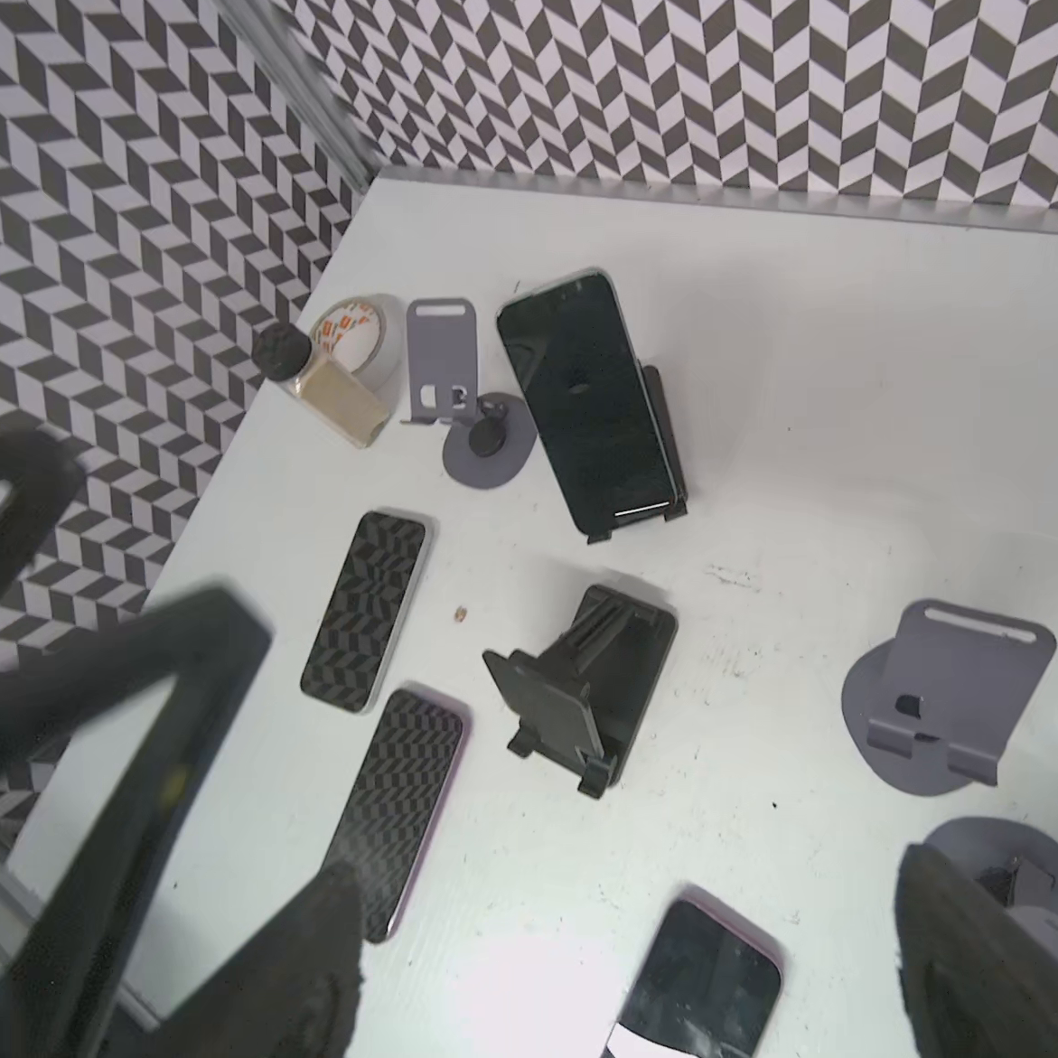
Horizontally, relative to the dark phone at (561,327), is the grey stand at (935,696) left or right in the picture? Format: JSON
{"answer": "right"}

With the gripper camera view in mind, would the dark phone at (561,327) be wider than 5 cm? Format: JSON
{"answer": true}

To be placed on the grey stand at (935,696), does the dark phone at (561,327) have to go down or up in the frame? Format: JSON
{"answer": "down"}

